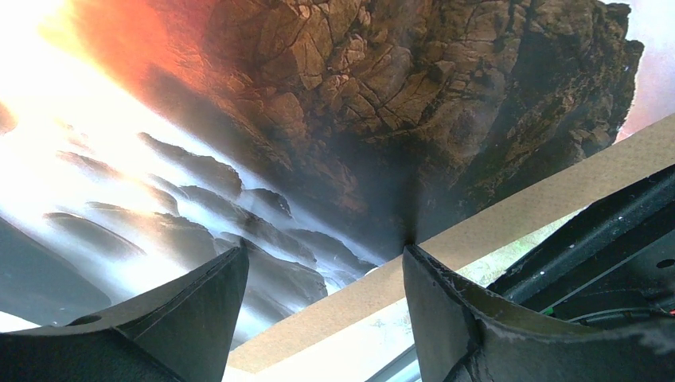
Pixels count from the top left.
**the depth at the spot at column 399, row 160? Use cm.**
11.3 cm

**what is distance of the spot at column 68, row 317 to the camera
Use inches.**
7.9 in

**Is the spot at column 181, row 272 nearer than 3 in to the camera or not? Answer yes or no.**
No

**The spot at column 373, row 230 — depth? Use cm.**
13.8 cm

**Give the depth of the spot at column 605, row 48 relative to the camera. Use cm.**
8.6 cm

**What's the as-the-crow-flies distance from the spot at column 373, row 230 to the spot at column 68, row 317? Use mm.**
196 mm

